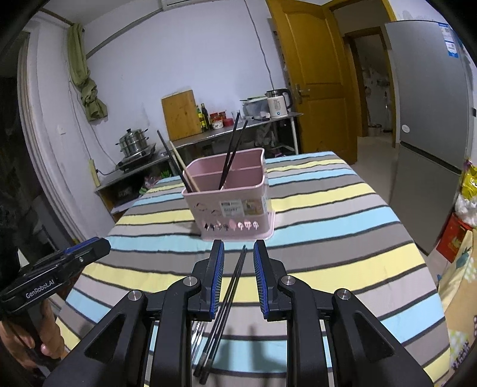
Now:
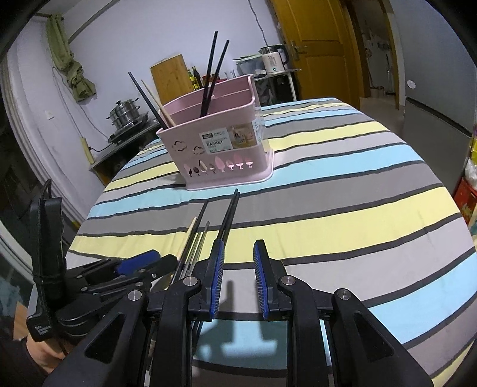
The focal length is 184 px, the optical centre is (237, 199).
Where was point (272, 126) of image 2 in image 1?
[274, 186]
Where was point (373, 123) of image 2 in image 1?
[360, 185]
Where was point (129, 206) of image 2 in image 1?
[148, 246]
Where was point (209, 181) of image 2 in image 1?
[221, 235]
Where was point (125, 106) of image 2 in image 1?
[134, 136]
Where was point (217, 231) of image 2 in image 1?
[229, 278]
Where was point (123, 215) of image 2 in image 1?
[142, 253]
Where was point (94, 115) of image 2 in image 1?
[103, 137]
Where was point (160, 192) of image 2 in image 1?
[178, 238]
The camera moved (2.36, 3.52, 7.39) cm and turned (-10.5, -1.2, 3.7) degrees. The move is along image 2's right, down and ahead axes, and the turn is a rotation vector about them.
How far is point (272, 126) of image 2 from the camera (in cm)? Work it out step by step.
Match in image 1: (274, 186)
Lens distortion: too large to triangulate
Estimated depth ≈ 38.1 cm
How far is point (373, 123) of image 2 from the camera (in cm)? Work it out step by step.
Match in image 1: (360, 185)
Lens distortion: too large to triangulate
Estimated depth ≈ 26.9 cm
